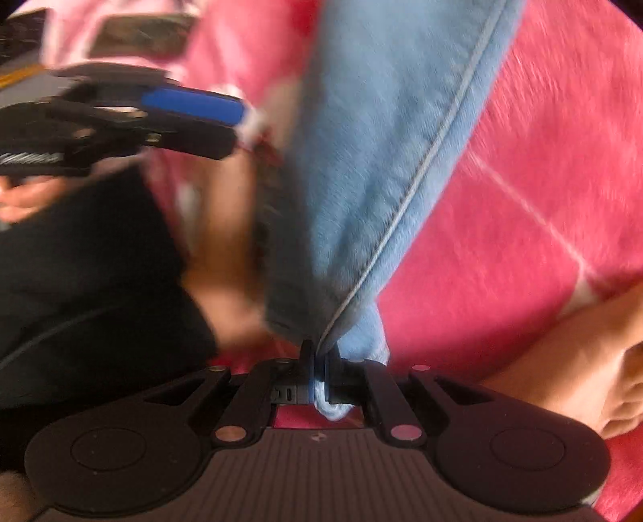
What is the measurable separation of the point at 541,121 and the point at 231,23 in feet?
0.843

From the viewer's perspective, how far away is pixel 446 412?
2.40 inches

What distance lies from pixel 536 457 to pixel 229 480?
6.1 centimetres

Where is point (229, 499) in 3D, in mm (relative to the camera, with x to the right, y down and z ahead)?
(-15, 37, 39)

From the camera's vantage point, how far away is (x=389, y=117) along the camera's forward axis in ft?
0.345

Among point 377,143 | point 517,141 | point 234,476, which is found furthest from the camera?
point 377,143

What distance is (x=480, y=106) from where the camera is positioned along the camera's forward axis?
8.9 centimetres

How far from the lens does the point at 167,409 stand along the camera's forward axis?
0.061m

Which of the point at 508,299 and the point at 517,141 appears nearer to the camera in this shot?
the point at 517,141

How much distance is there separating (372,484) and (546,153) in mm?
114

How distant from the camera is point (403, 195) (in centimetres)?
10.7

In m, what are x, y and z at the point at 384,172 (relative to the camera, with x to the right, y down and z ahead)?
(0.025, -0.039, 0.108)

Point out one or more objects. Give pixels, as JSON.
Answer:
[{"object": "dark phone", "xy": [140, 34]}]

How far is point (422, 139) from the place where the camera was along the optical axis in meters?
0.101

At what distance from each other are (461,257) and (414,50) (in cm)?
9.0

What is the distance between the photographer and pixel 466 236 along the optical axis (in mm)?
115

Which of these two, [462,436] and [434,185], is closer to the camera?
[462,436]

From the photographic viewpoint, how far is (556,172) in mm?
80
